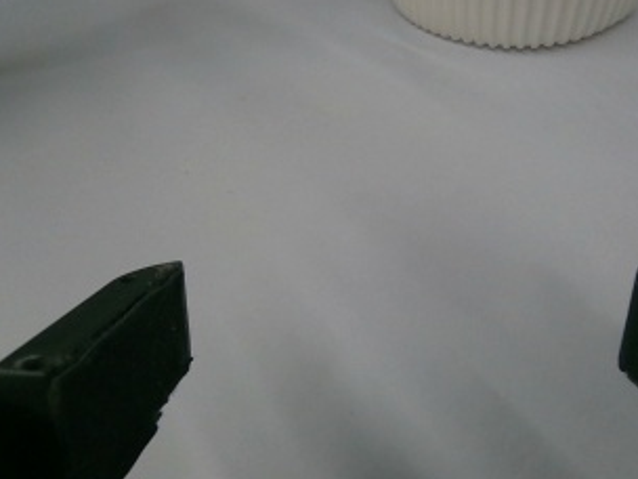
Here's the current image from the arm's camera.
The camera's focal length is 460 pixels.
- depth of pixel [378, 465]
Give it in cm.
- Somewhere near 12.1 cm.
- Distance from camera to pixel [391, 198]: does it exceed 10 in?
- nope
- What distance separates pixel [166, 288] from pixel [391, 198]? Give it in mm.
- Around 120 mm.
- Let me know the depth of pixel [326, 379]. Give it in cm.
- 14.0 cm or so.
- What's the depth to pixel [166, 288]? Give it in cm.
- Close to 8.0 cm.
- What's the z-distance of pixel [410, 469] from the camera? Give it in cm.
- 11.8 cm.
